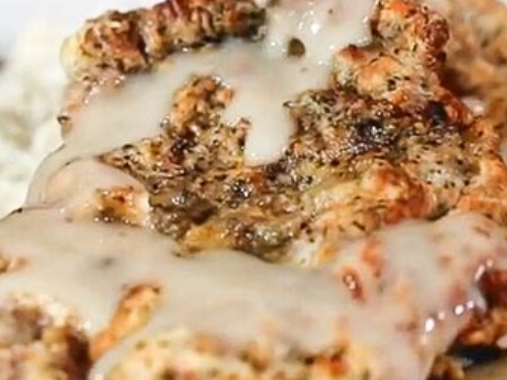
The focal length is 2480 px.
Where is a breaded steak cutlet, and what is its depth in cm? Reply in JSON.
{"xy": [334, 134], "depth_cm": 55.8}
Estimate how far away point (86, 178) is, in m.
0.55
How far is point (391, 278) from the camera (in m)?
0.51
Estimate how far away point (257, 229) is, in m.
0.53
